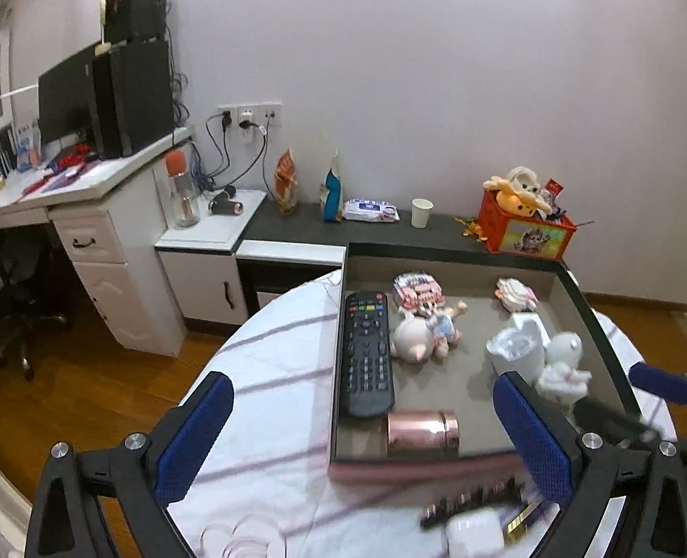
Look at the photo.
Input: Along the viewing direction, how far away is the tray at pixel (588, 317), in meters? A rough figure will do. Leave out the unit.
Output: 0.27
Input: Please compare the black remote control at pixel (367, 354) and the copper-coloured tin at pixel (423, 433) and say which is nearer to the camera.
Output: copper-coloured tin
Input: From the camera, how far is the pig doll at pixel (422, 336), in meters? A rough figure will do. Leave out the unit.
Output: 0.27
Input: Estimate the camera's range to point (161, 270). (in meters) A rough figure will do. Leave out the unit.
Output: 0.97
